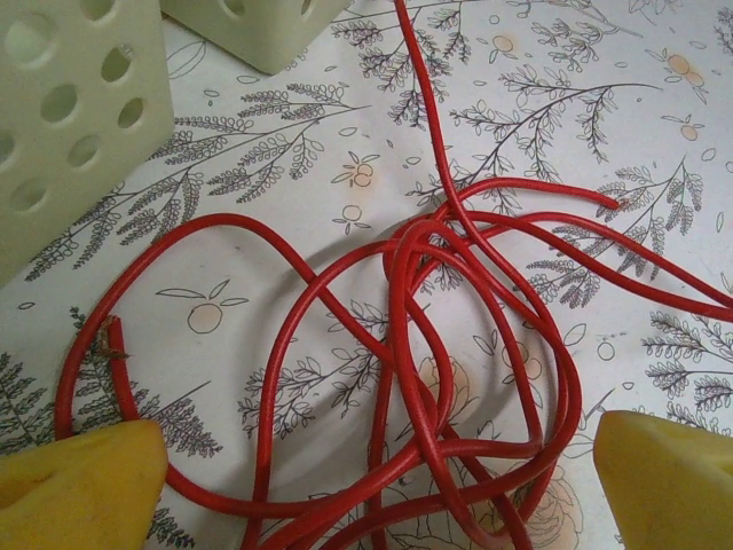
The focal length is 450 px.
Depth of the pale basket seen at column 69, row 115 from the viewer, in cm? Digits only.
8.9
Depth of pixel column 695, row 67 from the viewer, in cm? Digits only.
21.0
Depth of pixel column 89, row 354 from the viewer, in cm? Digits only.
10.4
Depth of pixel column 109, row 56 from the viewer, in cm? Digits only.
9.0
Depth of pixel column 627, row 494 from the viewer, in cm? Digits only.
8.3
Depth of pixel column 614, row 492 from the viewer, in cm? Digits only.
8.7
